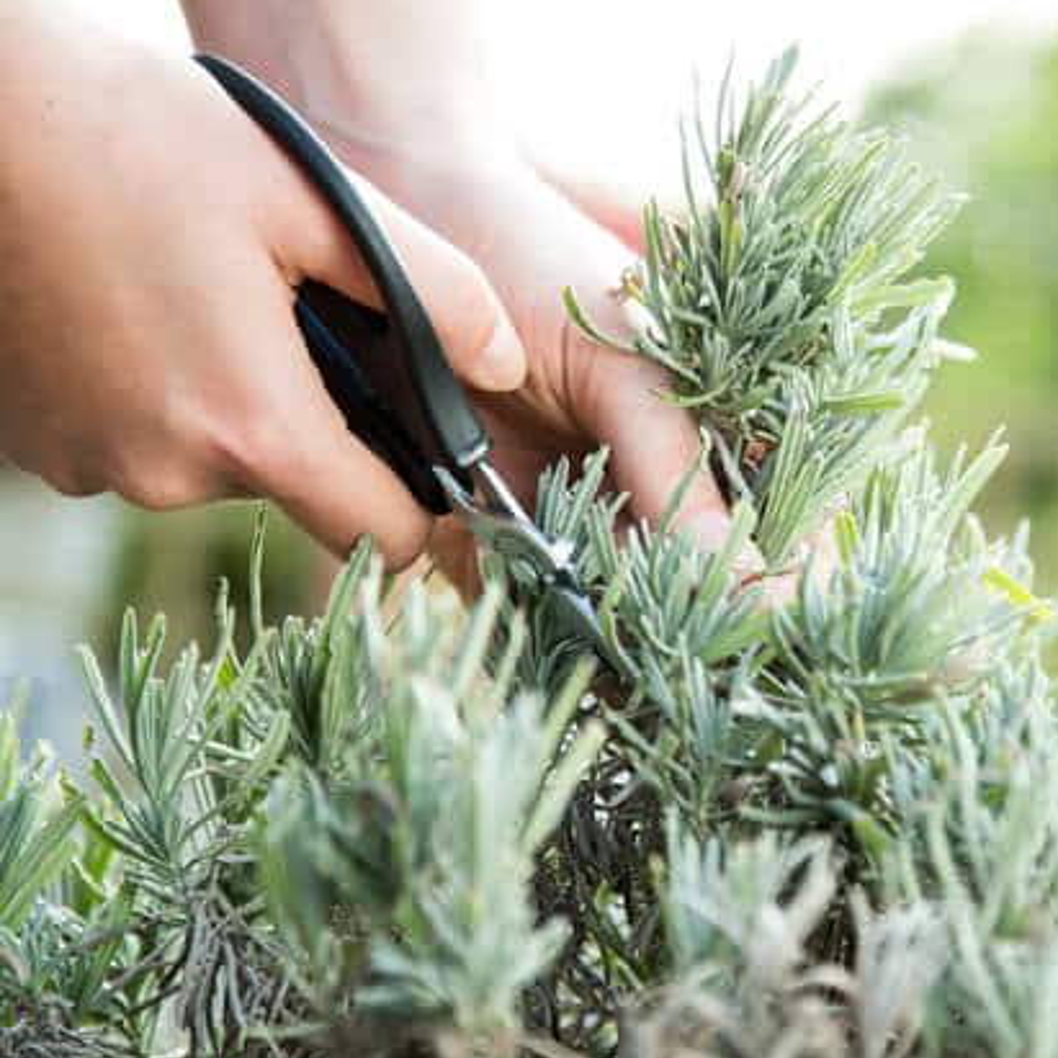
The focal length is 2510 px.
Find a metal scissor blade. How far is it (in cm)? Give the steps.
Position in the image: (529, 552)
Opposite edges: (444, 469), (626, 670)
Apparent size = √((626 − 444)² + (670 − 469)²) = 271 px
Real size ≈ 5.8 cm
Depth = focal length × real size / apparent size = 2510 × 5.8 / 271 = 53.7 cm
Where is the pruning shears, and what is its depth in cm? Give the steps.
Position in the image: (408, 374)
Opposite edges: (212, 55), (608, 662)
Apparent size = √((608 − 212)² + (662 − 55)²) = 725 px
Real size ≈ 17.4 cm
Depth = focal length × real size / apparent size = 2510 × 17.4 / 725 = 60.2 cm
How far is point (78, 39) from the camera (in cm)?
60.1
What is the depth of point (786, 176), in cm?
55.3
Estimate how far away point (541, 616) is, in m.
0.531
